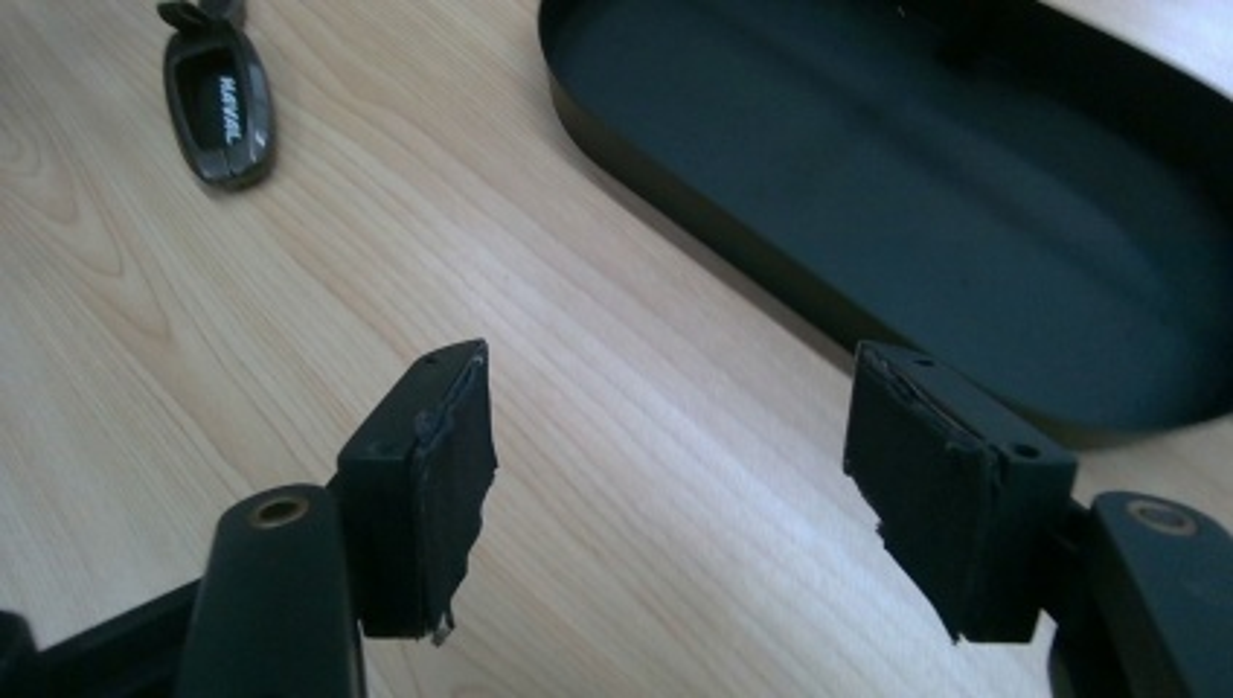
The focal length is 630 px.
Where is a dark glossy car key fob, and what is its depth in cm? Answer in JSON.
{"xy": [219, 106], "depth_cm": 26.7}
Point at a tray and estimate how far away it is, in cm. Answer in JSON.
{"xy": [952, 167], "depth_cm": 25.0}
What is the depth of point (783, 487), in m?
0.21
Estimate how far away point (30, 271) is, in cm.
25.5
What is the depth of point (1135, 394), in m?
0.21
